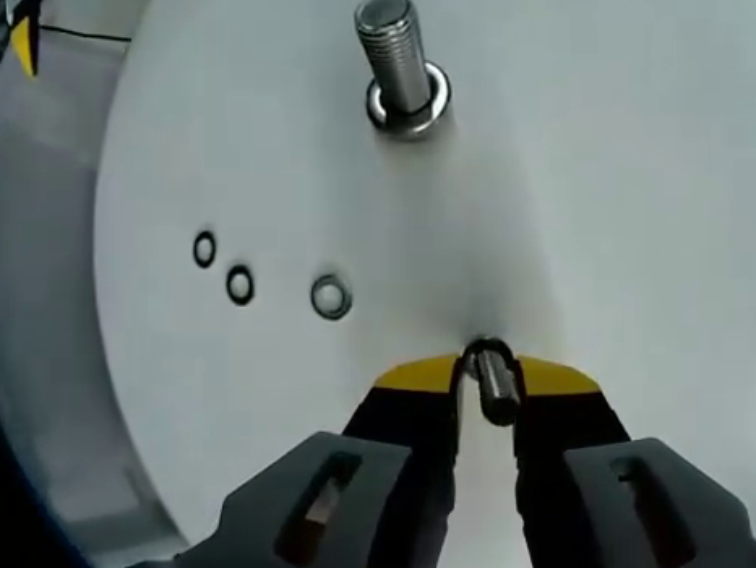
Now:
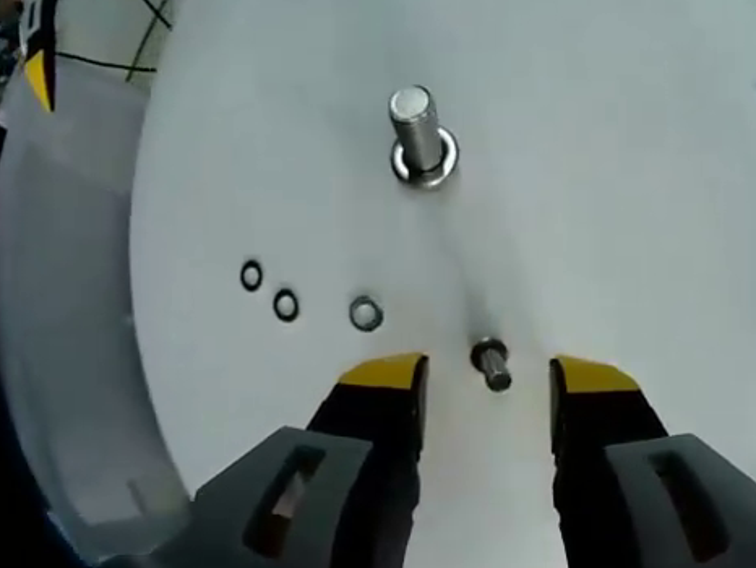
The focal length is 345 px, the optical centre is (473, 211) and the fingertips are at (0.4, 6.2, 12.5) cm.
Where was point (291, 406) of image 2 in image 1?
[249, 403]
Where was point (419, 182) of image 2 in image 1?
[400, 129]
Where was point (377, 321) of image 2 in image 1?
[344, 308]
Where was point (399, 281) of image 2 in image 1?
[369, 255]
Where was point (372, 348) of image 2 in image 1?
[339, 341]
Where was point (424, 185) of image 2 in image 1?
[405, 133]
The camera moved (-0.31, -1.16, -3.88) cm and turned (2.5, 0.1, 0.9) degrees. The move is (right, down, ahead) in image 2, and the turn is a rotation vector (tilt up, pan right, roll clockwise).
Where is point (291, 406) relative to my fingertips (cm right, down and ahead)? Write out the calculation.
Match in image 1: (249, 403)
Lens distortion: too large to triangulate
Depth by eye ≈ 15.6 cm
Right of the camera ≈ -10.6 cm
Down from the camera ≈ 11.3 cm
Offset = (right, down, depth) - fingertips = (-10.6, 11.3, 15.6) - (0.4, 6.2, 12.5) = (-11.0, 5.1, 3.1) cm
Between the fingers? no
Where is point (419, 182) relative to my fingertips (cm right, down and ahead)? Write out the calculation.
Match in image 1: (400, 129)
Lens distortion: small
Corrected for the turn = (400, 129) rotated by (-2.5, -0.1, -0.9) degrees = (399, 146)
Disparity in y = 146 - 182 = -36 px
Pixels from centre = 146 - 211 = -65 px
Depth = (focal length · move down - pixels from centre · move ahead) / disparity = (345 · (-1.16) - (-65) · (-3.88)) / (-36) = (-400.2 - 252.2) / (-36) = -652.4 / (-36) = 18.1 cm
Right of the camera = (x - centre x) · depth / focal length = (419 - 473) · 18.1 / 345 = -2.8 cm
Down from the camera = (y - centre y) · depth / focal length = (182 - 211) · 18.1 / 345 = -1.5 cm
Offset = (right, down, depth) - fingertips = (-2.8, -1.5, 18.1) - (0.4, 6.2, 12.5) = (-3.2, -7.7, 5.6) cm
Between the fingers? no
